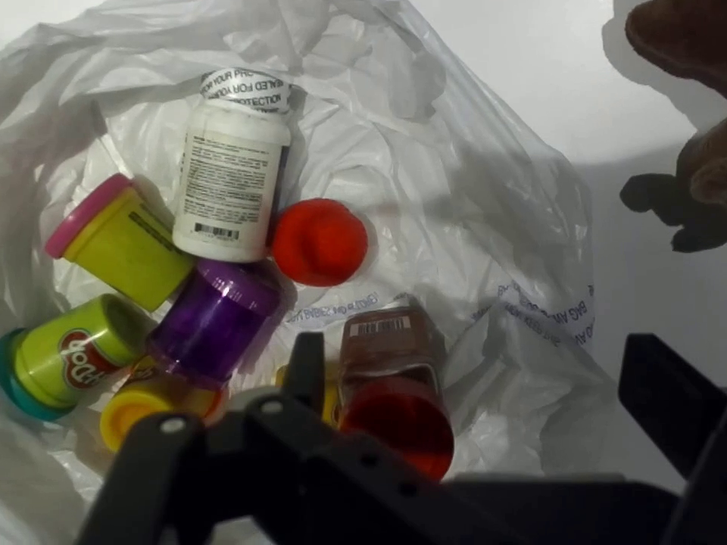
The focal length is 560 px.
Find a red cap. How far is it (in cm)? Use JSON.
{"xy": [393, 409], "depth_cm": 20.0}
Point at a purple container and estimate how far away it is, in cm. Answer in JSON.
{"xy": [225, 305], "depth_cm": 25.2}
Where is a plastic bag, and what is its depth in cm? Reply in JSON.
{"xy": [63, 114], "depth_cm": 24.8}
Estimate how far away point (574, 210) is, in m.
0.26
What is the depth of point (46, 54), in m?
0.21
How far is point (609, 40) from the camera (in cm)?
26.8
